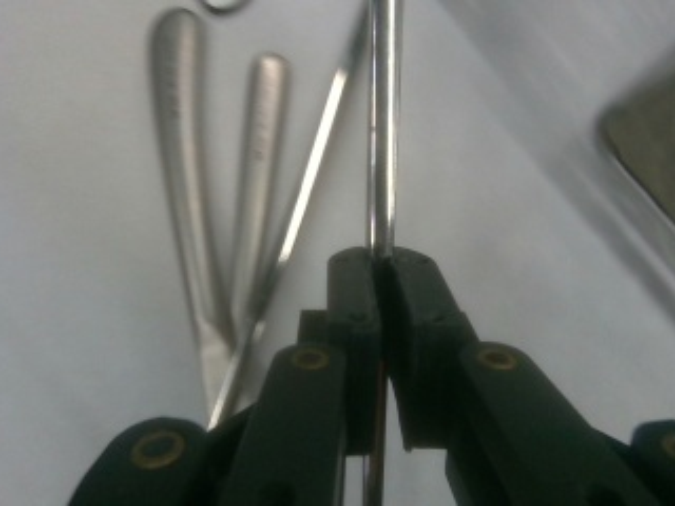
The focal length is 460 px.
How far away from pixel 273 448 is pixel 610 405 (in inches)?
6.10

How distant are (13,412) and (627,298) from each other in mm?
214

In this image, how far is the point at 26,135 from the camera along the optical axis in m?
0.154

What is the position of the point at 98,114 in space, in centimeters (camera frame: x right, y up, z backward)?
(-8.2, 4.7, -15.6)

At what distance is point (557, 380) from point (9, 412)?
0.612 feet

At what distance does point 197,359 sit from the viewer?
6.09 inches

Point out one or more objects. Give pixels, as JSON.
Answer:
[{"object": "thin steel chopstick", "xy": [380, 127]}]

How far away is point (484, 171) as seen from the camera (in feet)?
0.530

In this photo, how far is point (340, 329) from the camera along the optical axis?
0.227 ft

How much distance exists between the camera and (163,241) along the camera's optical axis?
0.155 m

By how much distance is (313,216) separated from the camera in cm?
15.8

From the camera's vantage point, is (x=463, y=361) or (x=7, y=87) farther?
(x=7, y=87)

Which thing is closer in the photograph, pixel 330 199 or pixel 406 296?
pixel 406 296

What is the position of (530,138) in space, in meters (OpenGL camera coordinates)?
(0.069, 0.041, -0.163)

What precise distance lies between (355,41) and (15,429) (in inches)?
6.89

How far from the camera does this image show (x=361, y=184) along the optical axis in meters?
0.159

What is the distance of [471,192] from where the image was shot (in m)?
0.161

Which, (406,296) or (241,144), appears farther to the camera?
(241,144)
